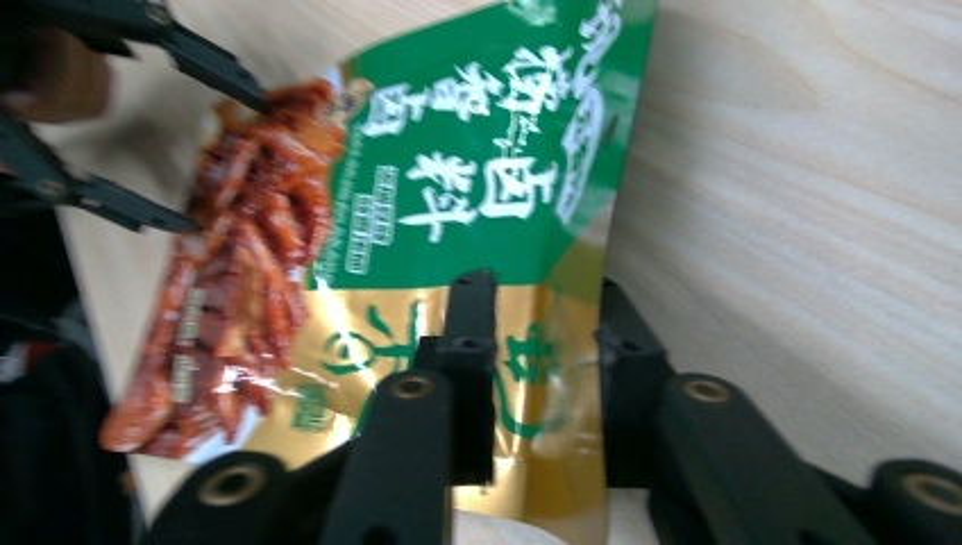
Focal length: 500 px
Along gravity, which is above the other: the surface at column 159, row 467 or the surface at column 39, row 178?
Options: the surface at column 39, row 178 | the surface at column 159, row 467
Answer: the surface at column 39, row 178
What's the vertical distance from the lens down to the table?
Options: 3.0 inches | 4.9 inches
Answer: 4.9 inches
